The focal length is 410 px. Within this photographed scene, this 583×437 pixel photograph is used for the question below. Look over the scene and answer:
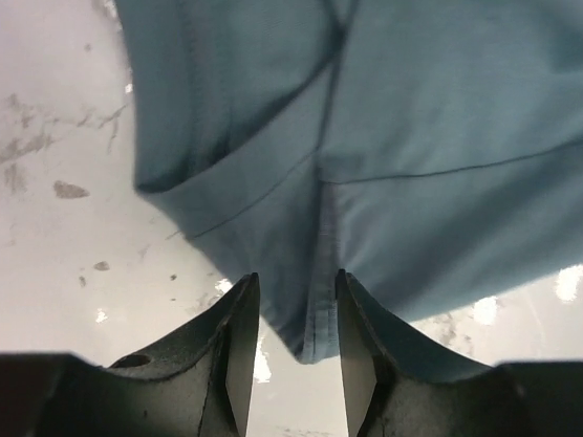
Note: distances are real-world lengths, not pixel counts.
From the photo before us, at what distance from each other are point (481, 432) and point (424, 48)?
0.12m

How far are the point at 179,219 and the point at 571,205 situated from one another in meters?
0.16

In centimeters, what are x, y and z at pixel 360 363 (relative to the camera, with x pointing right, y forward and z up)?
(1.5, 8.7, -3.1)

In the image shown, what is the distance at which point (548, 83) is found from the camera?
145mm

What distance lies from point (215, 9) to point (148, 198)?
0.214 feet

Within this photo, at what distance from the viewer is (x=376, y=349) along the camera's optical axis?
0.08 meters

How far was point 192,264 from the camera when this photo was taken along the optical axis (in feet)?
0.55

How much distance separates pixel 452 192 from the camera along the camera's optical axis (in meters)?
0.17

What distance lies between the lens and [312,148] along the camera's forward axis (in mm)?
147

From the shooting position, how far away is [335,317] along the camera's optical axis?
181 millimetres

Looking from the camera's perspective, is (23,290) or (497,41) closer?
(497,41)

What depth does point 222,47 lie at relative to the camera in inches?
4.92

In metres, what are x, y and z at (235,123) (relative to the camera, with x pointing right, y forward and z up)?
(-0.019, 0.139, 0.032)

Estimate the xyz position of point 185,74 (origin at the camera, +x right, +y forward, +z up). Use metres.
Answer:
(-0.033, 0.127, 0.044)

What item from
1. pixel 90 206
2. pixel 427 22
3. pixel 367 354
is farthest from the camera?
pixel 90 206

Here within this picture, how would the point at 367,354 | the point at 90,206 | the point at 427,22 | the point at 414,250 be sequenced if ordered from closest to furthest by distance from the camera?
the point at 367,354, the point at 427,22, the point at 90,206, the point at 414,250

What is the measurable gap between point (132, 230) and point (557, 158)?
0.17 meters

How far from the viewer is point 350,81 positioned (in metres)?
0.13

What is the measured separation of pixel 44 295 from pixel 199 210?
0.07m

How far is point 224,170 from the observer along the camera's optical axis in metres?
0.14

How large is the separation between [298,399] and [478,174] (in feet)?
0.51

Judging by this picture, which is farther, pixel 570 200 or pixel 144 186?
pixel 570 200

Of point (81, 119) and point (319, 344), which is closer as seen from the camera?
point (81, 119)
